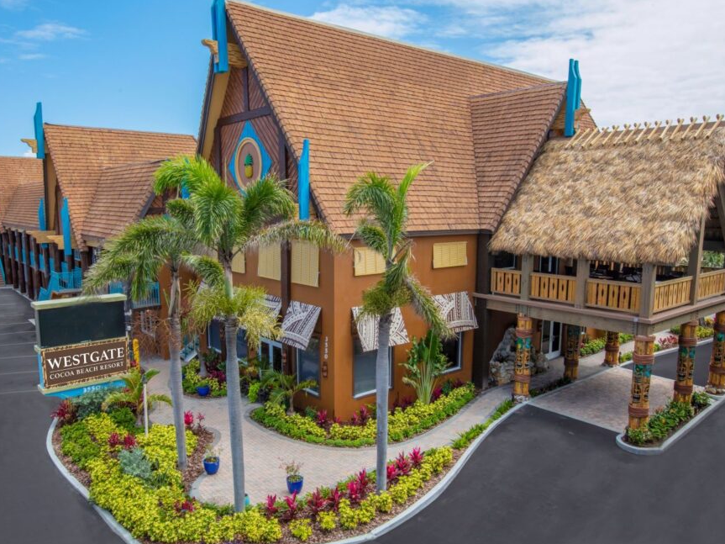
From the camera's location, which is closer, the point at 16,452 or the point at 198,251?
the point at 198,251

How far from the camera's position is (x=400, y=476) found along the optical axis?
13.5m

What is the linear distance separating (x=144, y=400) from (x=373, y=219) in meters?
8.21

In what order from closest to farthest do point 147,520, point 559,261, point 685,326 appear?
point 147,520
point 685,326
point 559,261

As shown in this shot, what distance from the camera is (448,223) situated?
60.7 feet

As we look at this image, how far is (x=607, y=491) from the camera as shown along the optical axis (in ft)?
43.7

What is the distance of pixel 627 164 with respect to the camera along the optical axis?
17.8 m

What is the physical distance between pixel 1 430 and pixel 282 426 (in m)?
8.62

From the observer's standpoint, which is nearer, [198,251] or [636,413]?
[198,251]

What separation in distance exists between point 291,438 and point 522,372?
780 cm

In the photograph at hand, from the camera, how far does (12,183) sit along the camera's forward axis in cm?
4354

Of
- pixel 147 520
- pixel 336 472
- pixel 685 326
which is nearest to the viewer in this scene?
pixel 147 520

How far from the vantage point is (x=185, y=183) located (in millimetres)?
11446

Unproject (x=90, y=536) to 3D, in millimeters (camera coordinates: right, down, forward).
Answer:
(-5706, 5543, 11636)

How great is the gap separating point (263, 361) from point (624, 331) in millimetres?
11468

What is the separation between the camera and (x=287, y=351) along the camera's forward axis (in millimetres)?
18450

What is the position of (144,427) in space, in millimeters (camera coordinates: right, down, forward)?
(-6514, 4630, 16555)

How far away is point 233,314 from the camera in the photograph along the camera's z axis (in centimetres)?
1123

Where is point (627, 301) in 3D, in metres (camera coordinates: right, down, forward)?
(7.50, 0.83, 15.96)

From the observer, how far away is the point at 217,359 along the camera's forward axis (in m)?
21.9

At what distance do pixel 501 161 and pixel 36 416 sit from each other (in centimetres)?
1822

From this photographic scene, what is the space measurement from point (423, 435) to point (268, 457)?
4536 millimetres

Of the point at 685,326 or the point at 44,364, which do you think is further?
the point at 685,326
